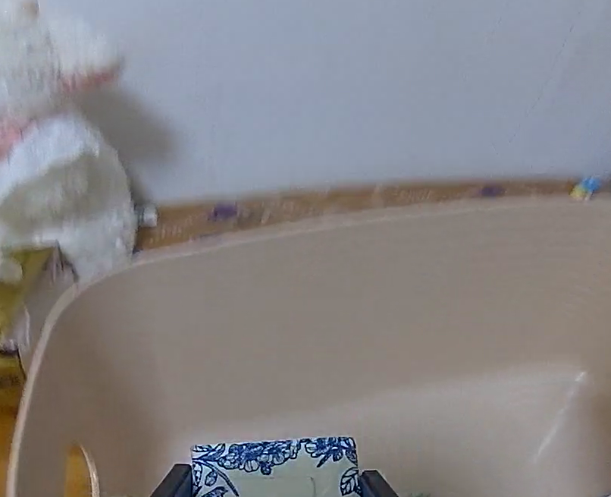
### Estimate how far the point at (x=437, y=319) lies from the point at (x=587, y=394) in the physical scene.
Around 11.5 cm.

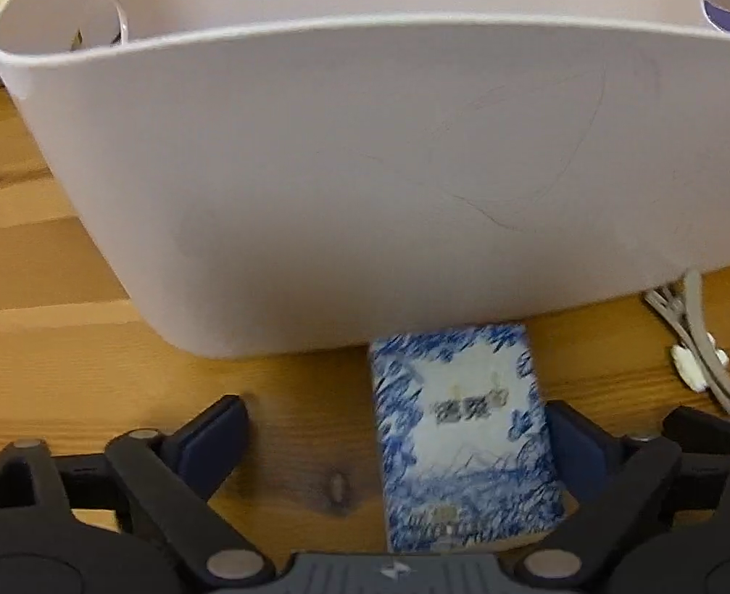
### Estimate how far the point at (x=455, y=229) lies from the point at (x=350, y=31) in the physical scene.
Around 5.8 cm.

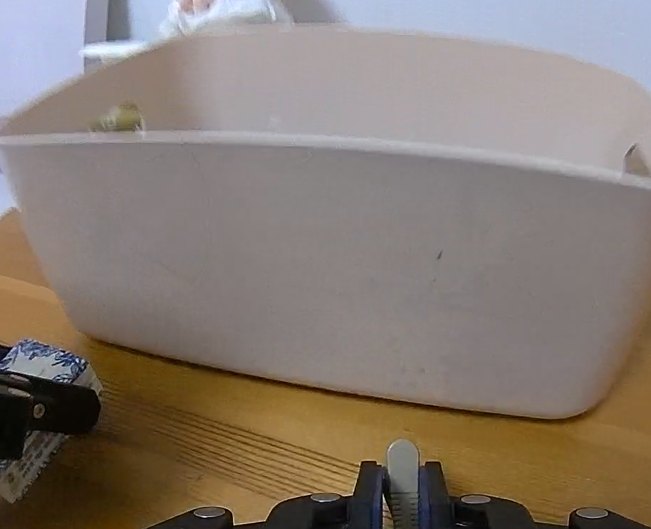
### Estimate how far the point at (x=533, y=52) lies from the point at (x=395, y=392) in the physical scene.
Around 22.3 cm.

